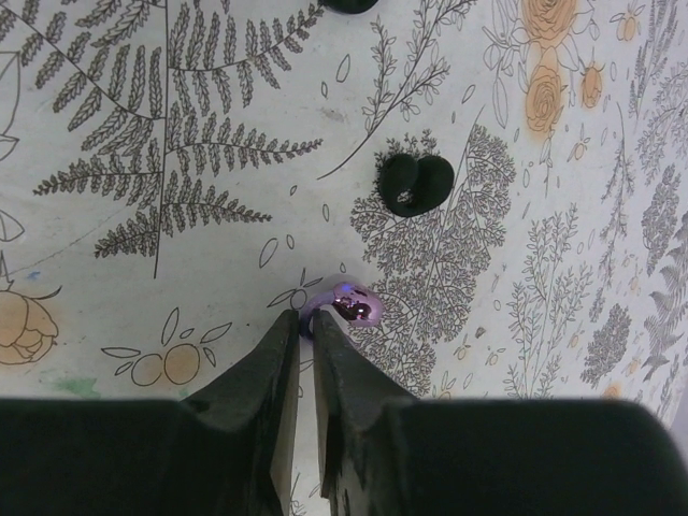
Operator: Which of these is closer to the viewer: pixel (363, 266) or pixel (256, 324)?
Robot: pixel (256, 324)
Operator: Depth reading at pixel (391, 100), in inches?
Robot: 6.1
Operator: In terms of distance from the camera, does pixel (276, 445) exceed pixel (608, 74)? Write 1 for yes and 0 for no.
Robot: 0
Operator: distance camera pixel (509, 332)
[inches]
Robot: 9.4
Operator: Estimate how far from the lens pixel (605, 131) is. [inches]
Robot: 9.8
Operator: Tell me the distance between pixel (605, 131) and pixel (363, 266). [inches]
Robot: 6.5
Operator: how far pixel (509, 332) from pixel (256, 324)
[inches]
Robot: 5.8
